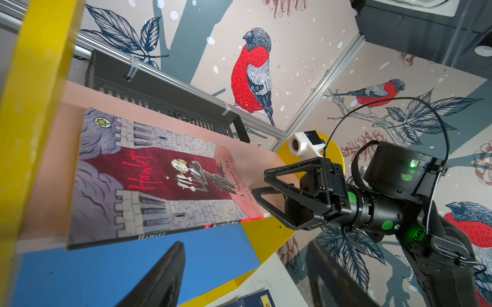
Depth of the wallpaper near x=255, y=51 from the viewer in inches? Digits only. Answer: 22.2
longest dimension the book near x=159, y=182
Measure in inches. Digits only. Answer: 8.5
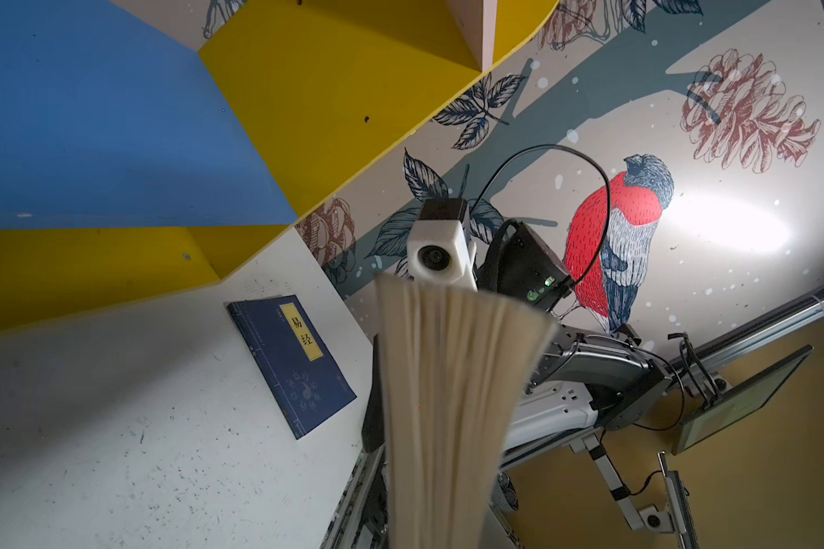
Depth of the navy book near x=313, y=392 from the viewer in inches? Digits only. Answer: 20.7
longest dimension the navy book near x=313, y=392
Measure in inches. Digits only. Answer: 7.1
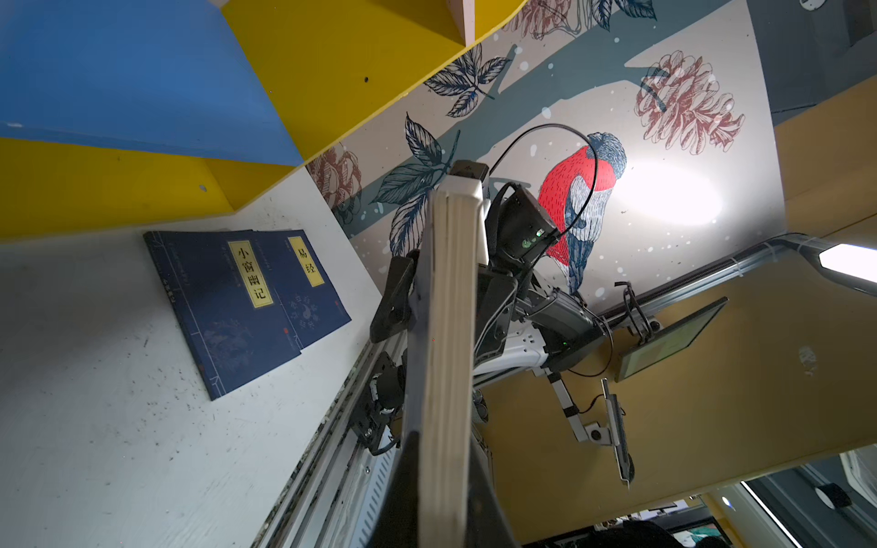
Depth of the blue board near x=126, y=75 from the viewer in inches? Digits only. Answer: 9.0
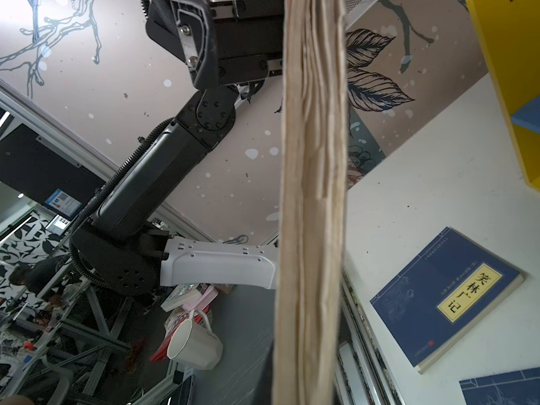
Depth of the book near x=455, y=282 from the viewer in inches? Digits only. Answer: 15.5
